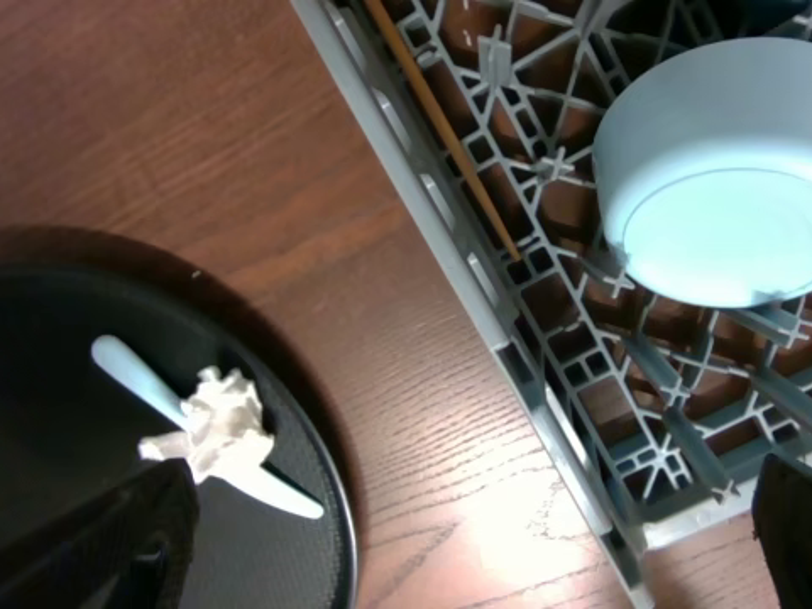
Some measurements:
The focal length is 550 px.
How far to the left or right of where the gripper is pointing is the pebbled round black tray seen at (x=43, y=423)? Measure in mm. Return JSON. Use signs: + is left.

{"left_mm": 281}

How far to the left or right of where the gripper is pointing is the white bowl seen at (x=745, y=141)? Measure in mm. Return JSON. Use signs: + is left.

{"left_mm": -90}

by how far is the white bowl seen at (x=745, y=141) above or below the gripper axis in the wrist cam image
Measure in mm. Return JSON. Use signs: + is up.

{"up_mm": 44}

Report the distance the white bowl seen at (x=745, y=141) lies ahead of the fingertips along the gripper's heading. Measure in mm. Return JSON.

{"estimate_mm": 118}

